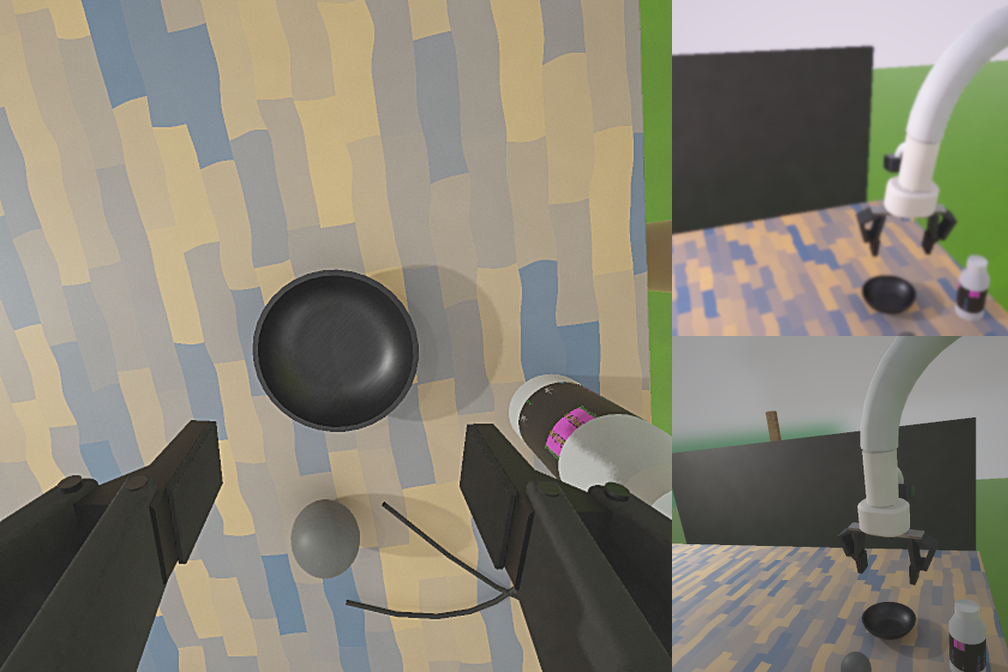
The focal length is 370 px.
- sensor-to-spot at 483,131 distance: 198 mm.
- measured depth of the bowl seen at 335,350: 223 mm.
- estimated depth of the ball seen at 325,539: 209 mm.
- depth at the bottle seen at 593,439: 154 mm.
